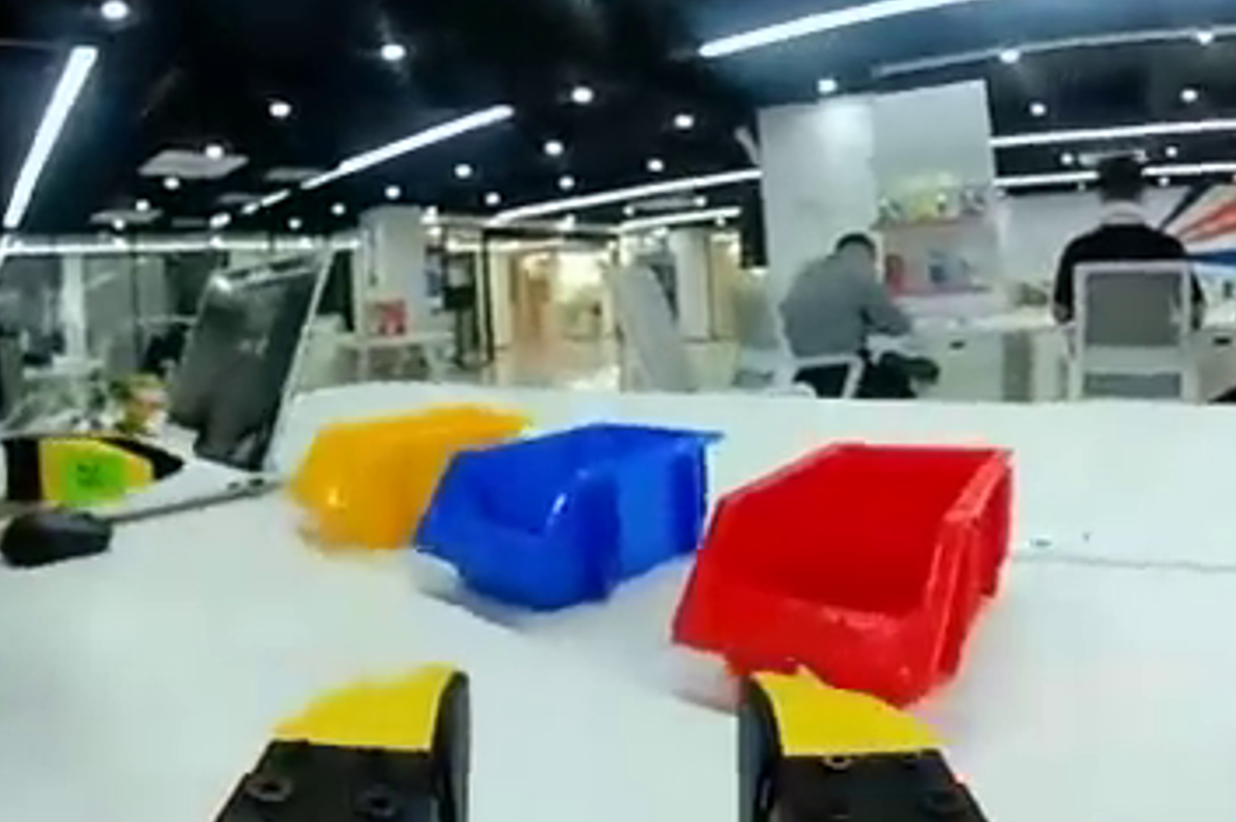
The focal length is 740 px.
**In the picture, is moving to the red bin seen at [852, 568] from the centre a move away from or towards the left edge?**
Away from.

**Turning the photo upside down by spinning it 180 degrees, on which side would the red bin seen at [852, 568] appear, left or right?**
Left.

